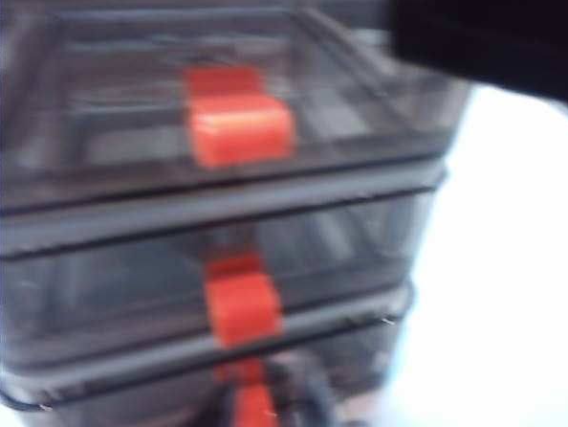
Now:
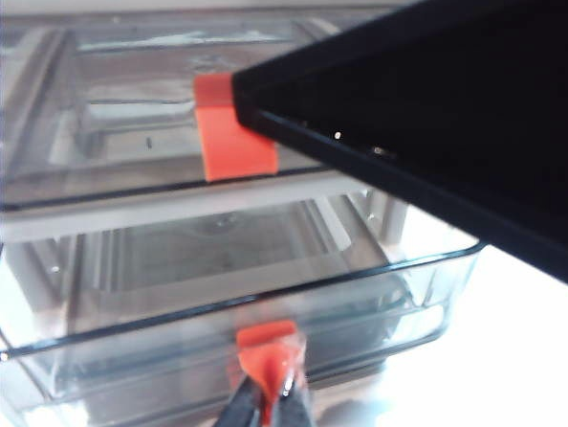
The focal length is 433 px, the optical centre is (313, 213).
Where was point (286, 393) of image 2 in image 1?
moved
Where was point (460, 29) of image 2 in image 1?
moved
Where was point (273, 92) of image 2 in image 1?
moved
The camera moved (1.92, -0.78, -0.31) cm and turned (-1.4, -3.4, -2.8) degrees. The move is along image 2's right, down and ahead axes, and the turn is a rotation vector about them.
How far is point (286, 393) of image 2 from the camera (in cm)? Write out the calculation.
Match in image 1: it moved, so can't triangulate
Depth ≈ 8.6 cm
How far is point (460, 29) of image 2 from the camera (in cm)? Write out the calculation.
Match in image 1: it moved, so can't triangulate
Depth ≈ 7.3 cm
